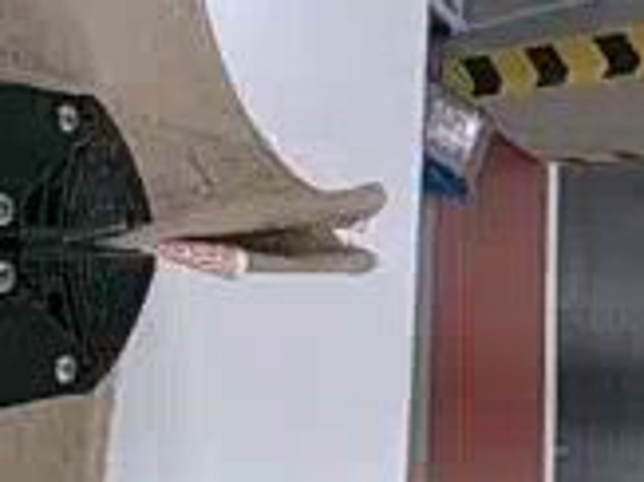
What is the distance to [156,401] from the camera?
0.361m

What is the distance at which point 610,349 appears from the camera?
3.630 metres

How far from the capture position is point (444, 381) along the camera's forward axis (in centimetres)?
237.1

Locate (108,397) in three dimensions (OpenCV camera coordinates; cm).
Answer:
(-7.8, 5.8, 33.2)

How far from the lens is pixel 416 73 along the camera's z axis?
556mm

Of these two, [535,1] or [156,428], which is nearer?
[156,428]

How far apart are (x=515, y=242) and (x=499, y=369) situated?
0.437 meters

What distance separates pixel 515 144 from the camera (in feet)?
9.318

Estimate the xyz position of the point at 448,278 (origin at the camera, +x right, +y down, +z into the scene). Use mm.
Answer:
(365, 107, 2419)

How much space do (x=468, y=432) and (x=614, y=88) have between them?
3.501 feet

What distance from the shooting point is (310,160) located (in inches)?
18.08

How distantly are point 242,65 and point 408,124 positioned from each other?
0.154 meters

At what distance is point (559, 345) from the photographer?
3.144 metres

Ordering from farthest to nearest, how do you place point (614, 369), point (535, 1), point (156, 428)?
point (614, 369)
point (535, 1)
point (156, 428)

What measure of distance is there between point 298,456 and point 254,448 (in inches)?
1.33

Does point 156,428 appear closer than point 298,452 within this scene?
Yes

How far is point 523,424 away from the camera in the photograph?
2.815m

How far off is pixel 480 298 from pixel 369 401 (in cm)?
215.8

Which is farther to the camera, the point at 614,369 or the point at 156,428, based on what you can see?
the point at 614,369

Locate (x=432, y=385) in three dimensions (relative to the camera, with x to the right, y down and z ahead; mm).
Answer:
(306, 392, 2315)

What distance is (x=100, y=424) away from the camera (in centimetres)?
32.4

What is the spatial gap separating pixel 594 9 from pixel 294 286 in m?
1.900

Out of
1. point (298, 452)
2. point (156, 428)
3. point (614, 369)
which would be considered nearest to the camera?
point (156, 428)
